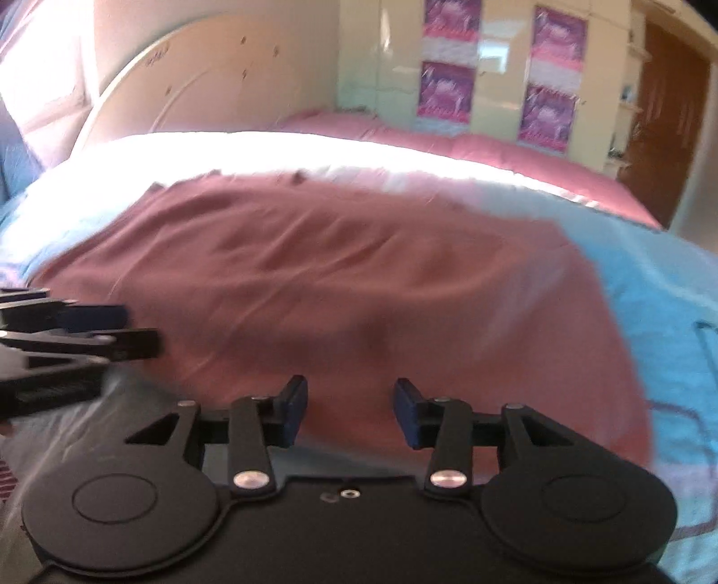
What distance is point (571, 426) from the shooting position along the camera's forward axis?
148mm

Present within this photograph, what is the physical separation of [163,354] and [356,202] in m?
0.231

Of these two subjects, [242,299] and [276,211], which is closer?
[242,299]

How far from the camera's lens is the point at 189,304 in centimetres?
20.9

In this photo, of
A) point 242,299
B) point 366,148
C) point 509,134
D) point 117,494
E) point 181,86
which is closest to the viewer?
point 117,494

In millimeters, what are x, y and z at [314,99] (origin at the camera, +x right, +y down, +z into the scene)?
(-252, -1317, 1819)

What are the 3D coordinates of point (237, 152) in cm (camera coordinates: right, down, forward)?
(-19.1, -25.5, 48.4)

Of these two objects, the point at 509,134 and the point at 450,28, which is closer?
the point at 450,28

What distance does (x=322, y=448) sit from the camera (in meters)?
0.153

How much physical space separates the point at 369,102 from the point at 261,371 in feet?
8.216

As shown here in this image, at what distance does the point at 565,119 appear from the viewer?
1768 mm

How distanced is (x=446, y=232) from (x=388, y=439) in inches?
7.91

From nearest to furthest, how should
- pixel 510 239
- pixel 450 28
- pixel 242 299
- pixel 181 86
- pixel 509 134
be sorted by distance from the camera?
pixel 242 299, pixel 510 239, pixel 181 86, pixel 450 28, pixel 509 134

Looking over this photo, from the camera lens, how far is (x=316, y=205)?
12.57 inches

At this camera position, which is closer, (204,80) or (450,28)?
(204,80)

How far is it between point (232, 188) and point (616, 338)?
40.2cm

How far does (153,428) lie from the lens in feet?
0.237

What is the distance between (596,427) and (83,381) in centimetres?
26.3

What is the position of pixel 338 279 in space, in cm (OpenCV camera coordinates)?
(-1.1, -2.0, 22.8)

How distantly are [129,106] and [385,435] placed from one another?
1142 mm

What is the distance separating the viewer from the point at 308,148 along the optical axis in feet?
1.561

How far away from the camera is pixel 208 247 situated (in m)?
0.266

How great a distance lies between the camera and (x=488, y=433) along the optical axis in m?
0.082
